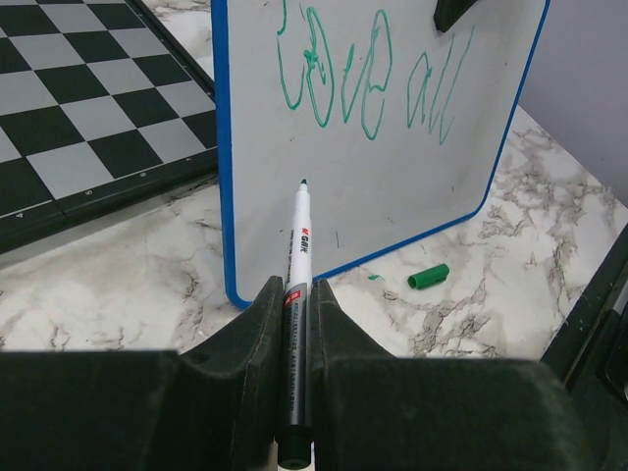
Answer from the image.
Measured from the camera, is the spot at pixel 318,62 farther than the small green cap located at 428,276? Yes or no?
No.
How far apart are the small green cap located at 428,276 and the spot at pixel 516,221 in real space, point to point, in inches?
7.3 in.
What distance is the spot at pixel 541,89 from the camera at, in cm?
63.5 cm.
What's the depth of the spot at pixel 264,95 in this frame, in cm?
19.8 cm.
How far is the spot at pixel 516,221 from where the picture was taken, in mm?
439 mm.
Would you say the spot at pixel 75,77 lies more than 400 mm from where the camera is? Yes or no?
No.
